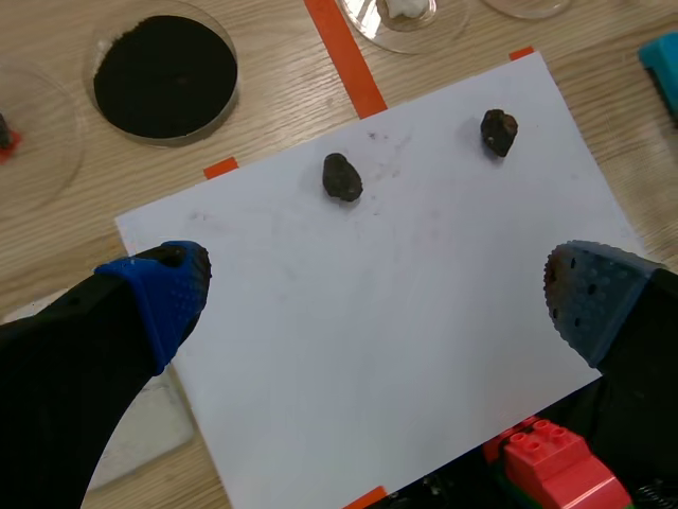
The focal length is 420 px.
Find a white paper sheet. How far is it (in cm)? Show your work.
Position in the image: (375, 334)
Edges: (183, 383), (618, 206)
Apparent size = sqrt((618 - 183)**2 + (383 - 206)**2) = 470 px
Real size ~ 29.7 cm
Distance = focal length * real size / apparent size = 420 * 29.7 / 470 = 26.5 cm
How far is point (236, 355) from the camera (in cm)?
23.7
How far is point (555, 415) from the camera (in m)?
0.255
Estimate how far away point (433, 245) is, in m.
0.259
